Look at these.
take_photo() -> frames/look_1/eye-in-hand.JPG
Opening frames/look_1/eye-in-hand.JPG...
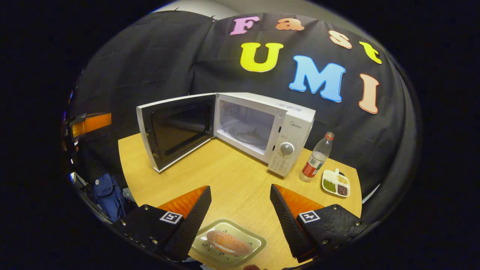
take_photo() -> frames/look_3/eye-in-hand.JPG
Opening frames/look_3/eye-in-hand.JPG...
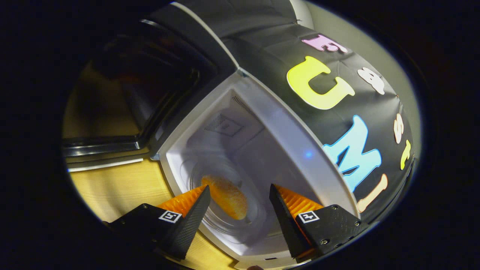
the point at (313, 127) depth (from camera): 451mm
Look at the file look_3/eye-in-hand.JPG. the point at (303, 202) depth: 92mm
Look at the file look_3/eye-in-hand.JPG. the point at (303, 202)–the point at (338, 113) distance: 537mm
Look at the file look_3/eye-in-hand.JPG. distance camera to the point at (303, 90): 472mm
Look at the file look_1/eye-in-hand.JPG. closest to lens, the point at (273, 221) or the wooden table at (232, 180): the point at (273, 221)
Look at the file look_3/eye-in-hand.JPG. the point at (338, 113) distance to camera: 411mm
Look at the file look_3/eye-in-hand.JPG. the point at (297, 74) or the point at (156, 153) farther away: the point at (297, 74)
